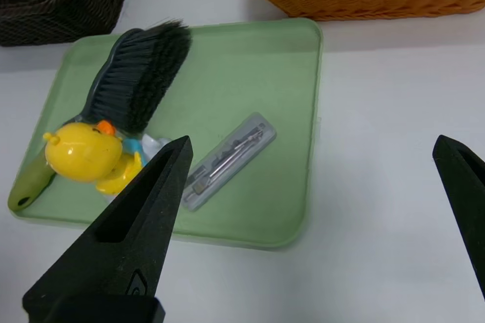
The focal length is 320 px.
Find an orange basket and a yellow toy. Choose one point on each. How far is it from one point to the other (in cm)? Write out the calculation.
Orange basket: pixel (317, 0), depth ≈ 32.9 cm
Yellow toy: pixel (87, 158), depth ≈ 26.2 cm
Difference across the image ≈ 25.8 cm
Depth difference = 32.9 - 26.2 = 6.7 cm
Total distance = √(difference across the image² + depth difference²) = √(25.8² + 6.7²) = 26.7 cm
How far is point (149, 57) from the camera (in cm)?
35.7
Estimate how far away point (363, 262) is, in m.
0.284
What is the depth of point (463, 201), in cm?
9.7
